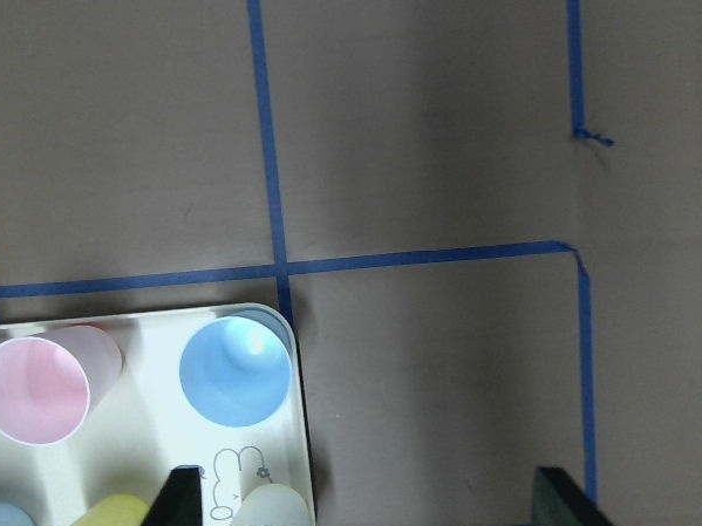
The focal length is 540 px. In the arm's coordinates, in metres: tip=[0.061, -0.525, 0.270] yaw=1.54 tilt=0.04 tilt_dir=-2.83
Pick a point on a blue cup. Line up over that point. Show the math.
Blue cup: at (234, 369)
Going straight down, the gripper lands at: (352, 327)
Error right in the picture ≈ -0.095 m
Error up in the picture ≈ -0.031 m
Picture right, in the arm's axes = (cos(yaw), sin(yaw)) = (cos(1.54), sin(1.54)) = (0.031, 1.000)
Picture up, in the arm's axes = (-sin(yaw), cos(yaw)) = (-1.000, 0.031)
Move = error right * picture right + error up * picture up = -0.095 * (0.031, 1.000) + (-0.031) * (-1.000, 0.031) = (0.028, -0.096) m
Goal = tip + move = (0.061, -0.525) + (0.028, -0.096) = (0.089, -0.621) m
Distance to move = sqrt(0.028^2 + (-0.096)^2) = 0.100 m
Already lined up (within 0.02 m)? 0.100 >= 0.02, so no
